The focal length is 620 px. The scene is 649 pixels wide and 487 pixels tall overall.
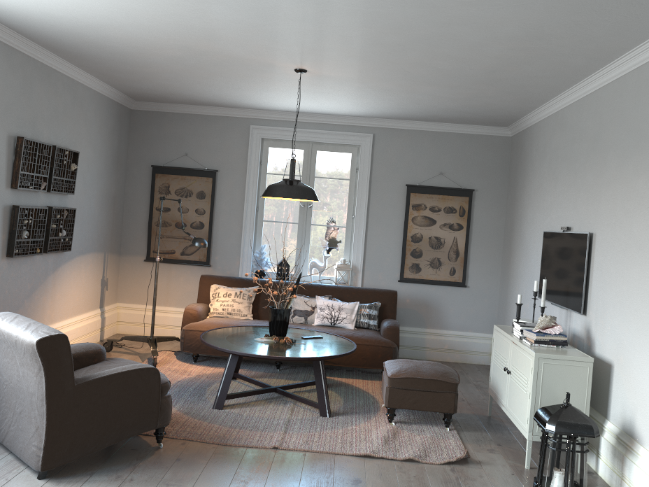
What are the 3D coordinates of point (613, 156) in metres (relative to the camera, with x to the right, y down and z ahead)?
(2.00, -0.60, 4.26)

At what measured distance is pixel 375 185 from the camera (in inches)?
284

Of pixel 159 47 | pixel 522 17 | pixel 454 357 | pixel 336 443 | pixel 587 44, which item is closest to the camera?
pixel 522 17

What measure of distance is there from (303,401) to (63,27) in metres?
3.31

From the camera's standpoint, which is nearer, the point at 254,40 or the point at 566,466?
the point at 566,466

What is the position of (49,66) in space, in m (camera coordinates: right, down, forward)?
(-2.37, -1.52, 5.32)

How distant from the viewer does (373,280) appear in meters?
7.25

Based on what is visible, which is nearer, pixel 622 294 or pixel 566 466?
pixel 566 466

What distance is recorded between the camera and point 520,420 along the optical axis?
4233 mm

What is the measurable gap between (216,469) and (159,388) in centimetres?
60

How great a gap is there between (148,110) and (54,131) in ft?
6.23

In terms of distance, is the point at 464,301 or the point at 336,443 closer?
the point at 336,443

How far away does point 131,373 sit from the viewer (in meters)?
3.67

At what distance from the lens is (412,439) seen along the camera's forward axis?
441cm

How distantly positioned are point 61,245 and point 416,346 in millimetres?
3970

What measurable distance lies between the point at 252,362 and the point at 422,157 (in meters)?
3.01

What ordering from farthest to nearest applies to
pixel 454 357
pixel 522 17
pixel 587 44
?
pixel 454 357, pixel 587 44, pixel 522 17

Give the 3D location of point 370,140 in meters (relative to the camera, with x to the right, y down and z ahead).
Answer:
(0.53, -1.19, 7.16)

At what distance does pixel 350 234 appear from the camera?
7282 mm

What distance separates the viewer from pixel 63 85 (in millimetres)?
5600

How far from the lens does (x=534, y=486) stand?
12.2ft

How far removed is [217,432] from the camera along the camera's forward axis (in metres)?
4.25

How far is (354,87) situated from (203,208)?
2.57 metres
